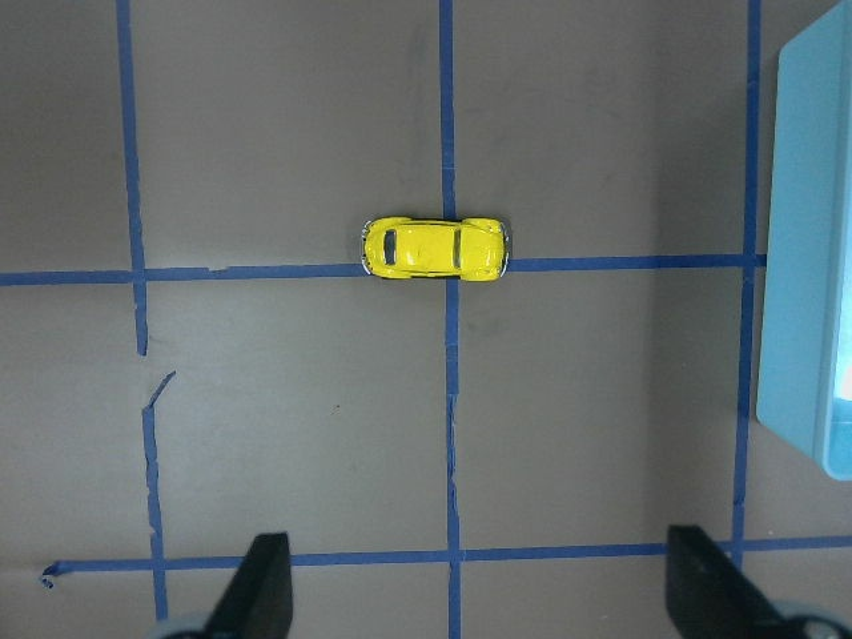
How big is the yellow beetle car at pixel (401, 246) along its longest side? A rough figure will do. Write numbers in words.
Answer: one hundred eleven millimetres
